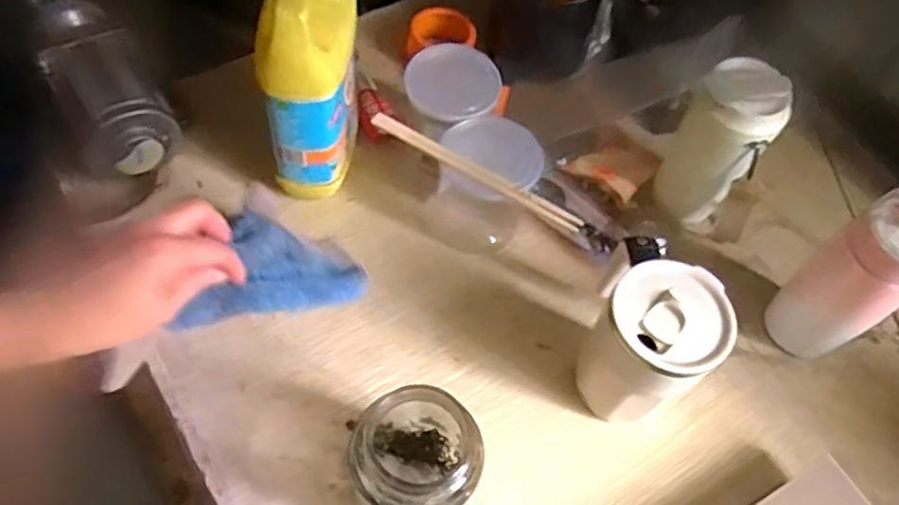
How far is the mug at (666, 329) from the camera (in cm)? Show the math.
Edges: (634, 237), (634, 421)
True size ~ 14.3 cm
Size in the image = 421 - 237 = 184 px
Focal length ~ 710 px
Depth = focal length * true size / size in the image = 710 * 14.3 / 184 = 55.2 cm
